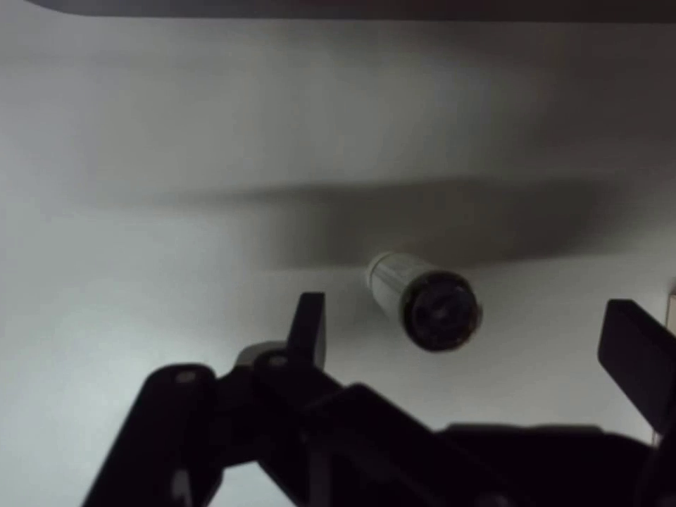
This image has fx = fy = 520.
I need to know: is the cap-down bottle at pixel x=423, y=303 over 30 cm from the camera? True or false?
false
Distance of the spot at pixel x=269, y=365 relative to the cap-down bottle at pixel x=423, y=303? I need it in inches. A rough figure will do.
2
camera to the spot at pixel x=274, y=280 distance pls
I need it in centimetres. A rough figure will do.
22
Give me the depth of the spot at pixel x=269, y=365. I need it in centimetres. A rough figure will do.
11
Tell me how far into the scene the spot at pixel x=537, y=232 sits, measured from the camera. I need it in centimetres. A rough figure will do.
23
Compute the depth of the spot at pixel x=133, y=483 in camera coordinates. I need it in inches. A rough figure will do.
3
